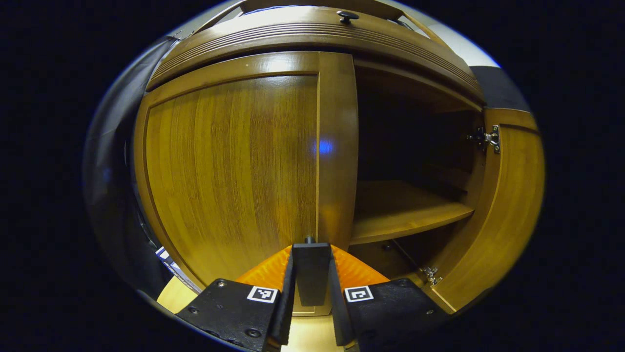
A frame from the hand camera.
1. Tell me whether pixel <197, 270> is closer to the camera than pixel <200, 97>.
no
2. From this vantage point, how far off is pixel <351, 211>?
122 mm
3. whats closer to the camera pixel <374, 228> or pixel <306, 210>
pixel <306, 210>
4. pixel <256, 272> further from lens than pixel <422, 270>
no
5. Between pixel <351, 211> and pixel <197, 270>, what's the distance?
268 mm
